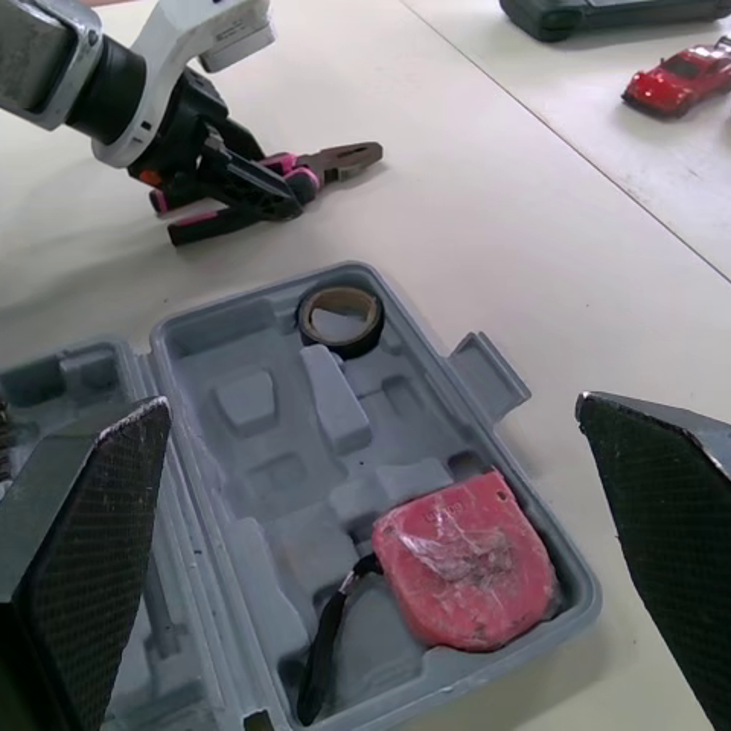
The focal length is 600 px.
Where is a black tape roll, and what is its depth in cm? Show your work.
Location: (351, 303)
Edge pixels: (298, 306), (379, 333)
Apparent size = √((379 - 298)² + (333 - 306)²) = 85 px
Real size ≈ 4.4 cm
Depth = focal length × real size / apparent size = 600 × 4.4 / 85 = 31.1 cm
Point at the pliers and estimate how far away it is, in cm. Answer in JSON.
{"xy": [308, 174], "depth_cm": 38.0}
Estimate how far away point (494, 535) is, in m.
0.215
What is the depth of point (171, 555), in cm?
21.9
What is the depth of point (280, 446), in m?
0.261
